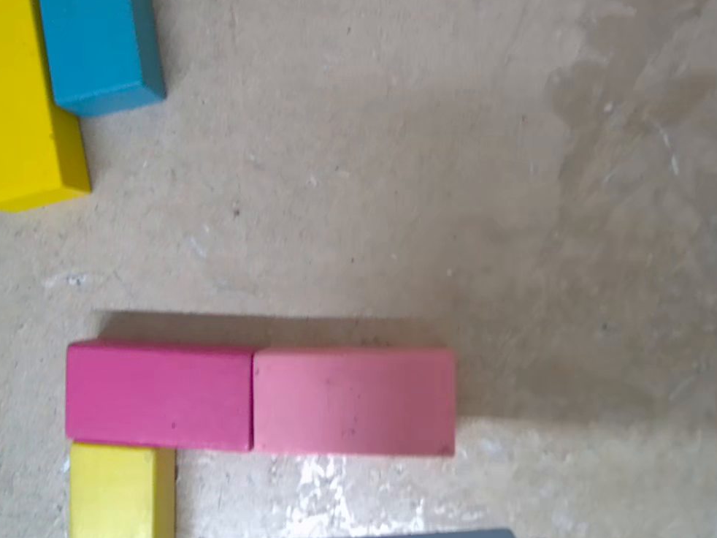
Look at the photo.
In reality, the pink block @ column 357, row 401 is 2.9 cm wide.
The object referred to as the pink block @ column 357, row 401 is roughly 6.0 cm long.
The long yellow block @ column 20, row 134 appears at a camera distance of 15.3 cm.
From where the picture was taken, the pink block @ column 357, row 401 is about 14.5 cm away.
